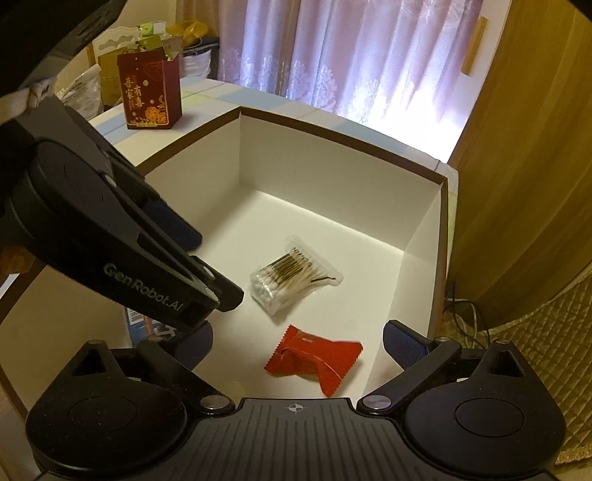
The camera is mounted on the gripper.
1. Compute the depth of the dark red gift bag at (x=151, y=92) in camera coordinates. Give it in m.
0.392 m
2. Quick one: depth of the red snack packet at (x=315, y=361) in m?
0.202 m
3. Is pixel (x=145, y=112) or is pixel (x=443, y=118) the farther one from the camera?
pixel (x=443, y=118)
4. What's the camera depth reading for the large brown-rimmed box at (x=333, y=192) in m?
0.319 m
5. In this photo, does pixel (x=235, y=132) lie less than 0.15 m from the point the shot was taken from?
no
6. I wonder if pixel (x=118, y=56) is further away from the camera than pixel (x=435, y=64).
no
7. Compare the depth of pixel (x=118, y=88) and pixel (x=147, y=123); which is closer to the camera?
pixel (x=147, y=123)
